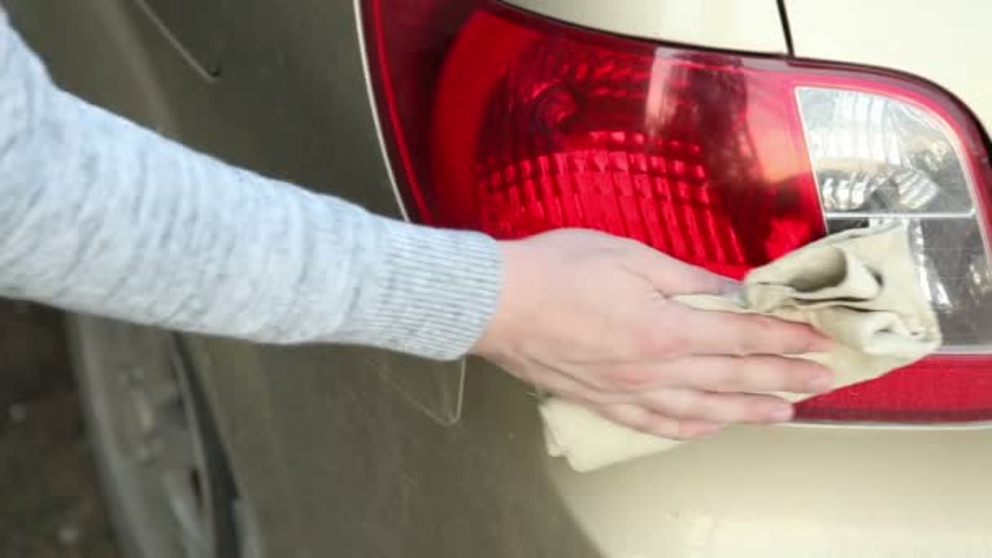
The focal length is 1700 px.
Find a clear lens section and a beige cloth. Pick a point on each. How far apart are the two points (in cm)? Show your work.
Clear lens section: at (881, 157), depth ~ 93.0 cm
Beige cloth: at (805, 292), depth ~ 89.3 cm
Difference across the image ~ 8.8 cm
Depth difference = 93.0 - 89.3 = 3.7 cm
Total distance = sqrt(difference across the image**2 + depth difference**2) = sqrt(8.8**2 + 3.7**2) = 9.5 cm
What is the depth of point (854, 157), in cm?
93.4
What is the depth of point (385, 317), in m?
0.917
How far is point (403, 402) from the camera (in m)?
1.173
